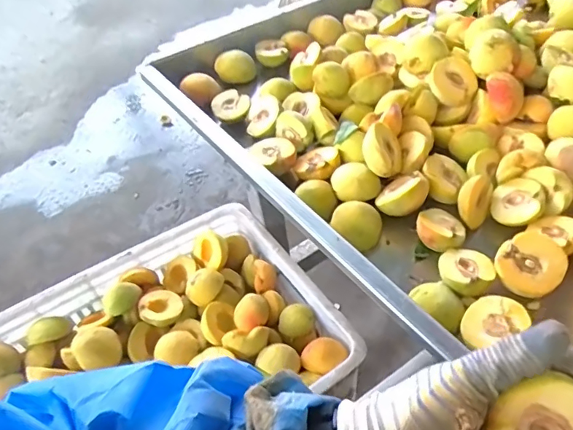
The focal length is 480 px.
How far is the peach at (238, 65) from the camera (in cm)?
78.4
